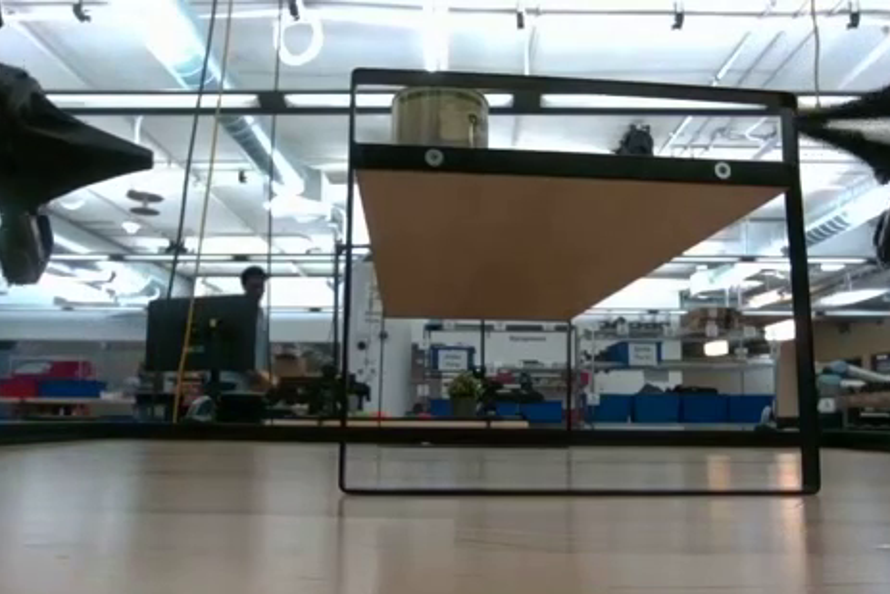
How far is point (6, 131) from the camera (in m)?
0.373
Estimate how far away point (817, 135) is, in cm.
43.7
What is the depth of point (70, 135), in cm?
38.6
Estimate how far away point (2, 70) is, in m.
0.417
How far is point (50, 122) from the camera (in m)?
0.395
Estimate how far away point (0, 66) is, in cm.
42.0
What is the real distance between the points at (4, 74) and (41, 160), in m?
0.071
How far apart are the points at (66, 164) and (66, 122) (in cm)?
2.6
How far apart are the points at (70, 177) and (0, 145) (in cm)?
4.4
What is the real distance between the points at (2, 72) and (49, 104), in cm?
5.5
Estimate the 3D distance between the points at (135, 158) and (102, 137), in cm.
2.3
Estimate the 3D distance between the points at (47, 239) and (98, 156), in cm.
10.9
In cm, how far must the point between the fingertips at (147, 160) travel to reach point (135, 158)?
1.0
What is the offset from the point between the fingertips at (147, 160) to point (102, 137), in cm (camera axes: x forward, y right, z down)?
-1.4, -2.1, -1.1
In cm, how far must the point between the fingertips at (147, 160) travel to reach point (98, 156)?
3.0
